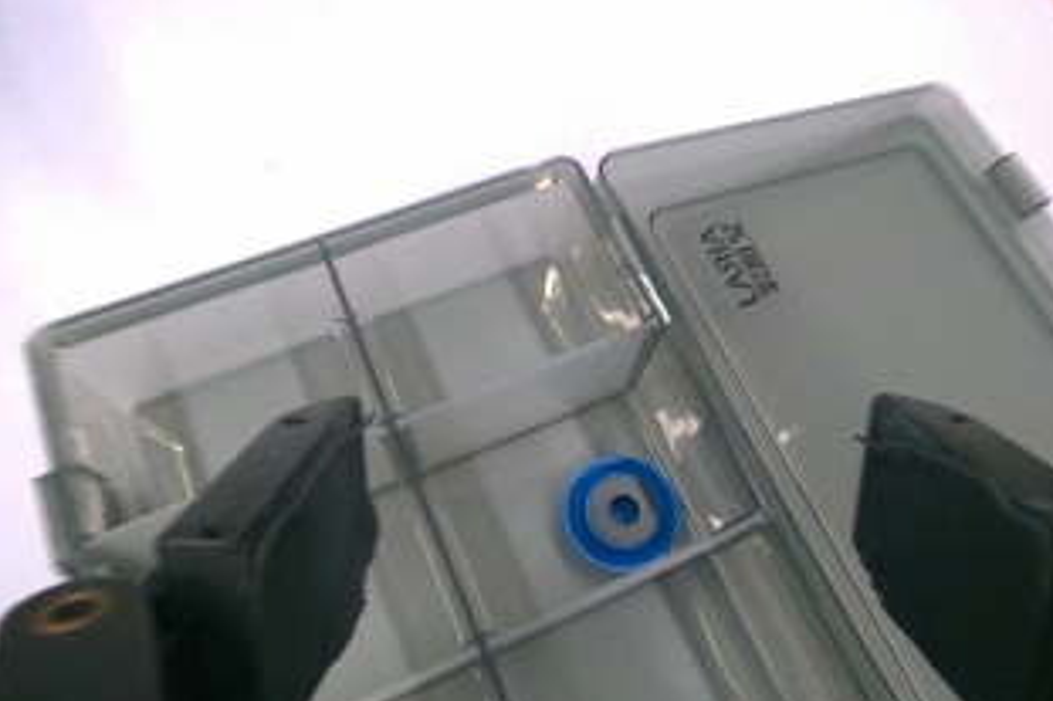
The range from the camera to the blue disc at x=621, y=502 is 19.0 cm.
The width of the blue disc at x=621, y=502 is 2.8 cm.
